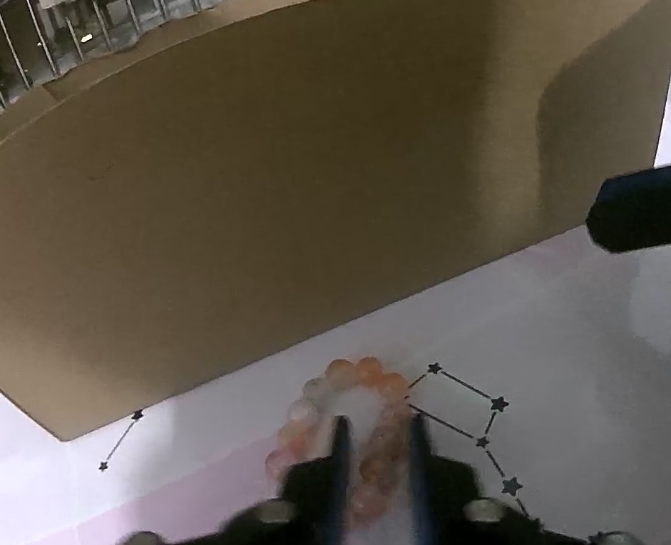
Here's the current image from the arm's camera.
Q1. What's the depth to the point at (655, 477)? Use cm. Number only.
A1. 9.2

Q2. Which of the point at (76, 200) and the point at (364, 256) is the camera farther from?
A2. point at (364, 256)

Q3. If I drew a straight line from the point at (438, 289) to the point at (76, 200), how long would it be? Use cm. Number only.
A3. 13.1

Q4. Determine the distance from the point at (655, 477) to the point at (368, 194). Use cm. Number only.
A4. 12.3

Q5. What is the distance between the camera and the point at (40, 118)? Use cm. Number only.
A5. 8.2

